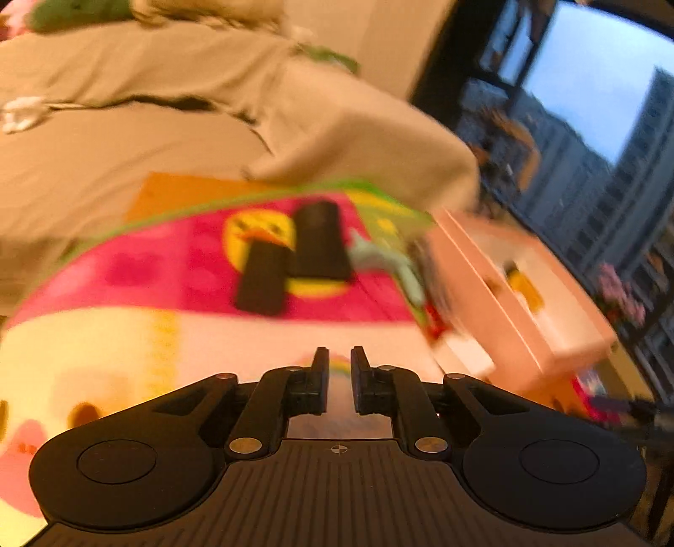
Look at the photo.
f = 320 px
[request] Tell me the distance from the viewpoint to point <372, 53>.
[reply] 75.3 cm
[request] In this picture, how far from the camera is the flat bar near <263, 278>? If something is missing from the image, reply 'can't see it'.
[reply] 23.5 cm
